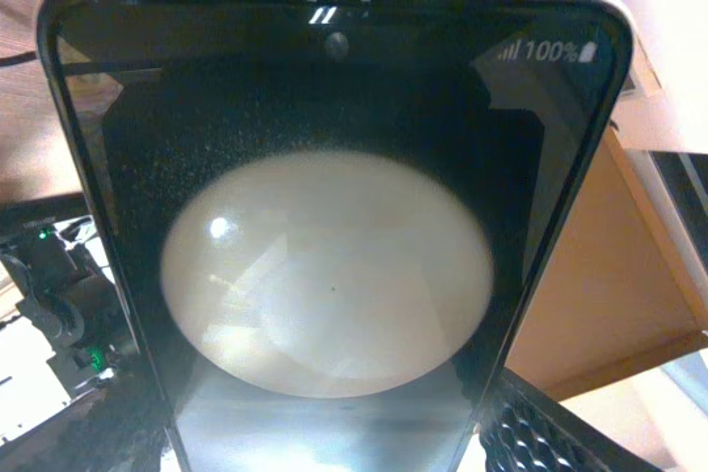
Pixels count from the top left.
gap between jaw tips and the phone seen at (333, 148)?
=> About 5.7 cm from the phone seen at (333, 148).
